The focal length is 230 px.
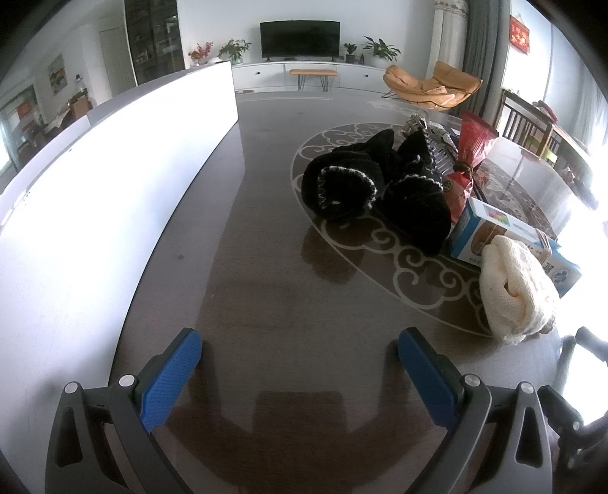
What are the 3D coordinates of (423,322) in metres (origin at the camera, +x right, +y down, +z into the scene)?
(0.072, 0.034, 0.120)

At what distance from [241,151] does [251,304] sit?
18.6 cm

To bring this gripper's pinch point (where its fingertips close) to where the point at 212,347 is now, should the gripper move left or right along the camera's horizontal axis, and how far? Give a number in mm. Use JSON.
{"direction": "left", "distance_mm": 45}

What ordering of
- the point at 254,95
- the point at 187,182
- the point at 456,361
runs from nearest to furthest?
the point at 456,361 < the point at 187,182 < the point at 254,95

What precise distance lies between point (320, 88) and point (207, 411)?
9.290 feet

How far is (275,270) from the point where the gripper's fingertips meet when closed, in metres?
0.036

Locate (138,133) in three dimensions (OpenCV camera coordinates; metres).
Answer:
(-0.105, -0.086, 0.111)

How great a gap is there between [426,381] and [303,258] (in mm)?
100

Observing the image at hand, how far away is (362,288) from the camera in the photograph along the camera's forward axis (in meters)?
0.134

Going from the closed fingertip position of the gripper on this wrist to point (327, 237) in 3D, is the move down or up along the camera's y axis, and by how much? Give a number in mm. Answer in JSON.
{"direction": "up", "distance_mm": 53}

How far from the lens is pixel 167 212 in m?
0.167

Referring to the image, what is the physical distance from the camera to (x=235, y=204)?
181 millimetres

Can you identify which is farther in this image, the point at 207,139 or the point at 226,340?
the point at 207,139

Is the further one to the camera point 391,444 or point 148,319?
point 148,319

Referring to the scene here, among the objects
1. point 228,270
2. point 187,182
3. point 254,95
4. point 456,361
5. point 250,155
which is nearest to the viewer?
point 456,361

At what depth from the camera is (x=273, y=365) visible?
0.109 meters

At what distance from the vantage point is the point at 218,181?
0.202 metres

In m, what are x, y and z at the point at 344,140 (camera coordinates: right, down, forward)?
(0.055, -0.148, 0.251)

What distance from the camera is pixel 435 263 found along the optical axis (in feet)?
0.471

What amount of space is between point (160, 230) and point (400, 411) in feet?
0.650

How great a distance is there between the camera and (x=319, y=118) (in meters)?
0.298

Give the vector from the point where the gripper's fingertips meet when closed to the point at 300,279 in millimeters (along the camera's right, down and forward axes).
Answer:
(1, -26, 8)

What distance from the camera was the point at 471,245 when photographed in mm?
131

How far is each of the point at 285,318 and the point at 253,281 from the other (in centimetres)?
3.1

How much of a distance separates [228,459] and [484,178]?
37.3cm

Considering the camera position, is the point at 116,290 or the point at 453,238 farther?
the point at 453,238

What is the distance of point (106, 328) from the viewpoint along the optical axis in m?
0.101
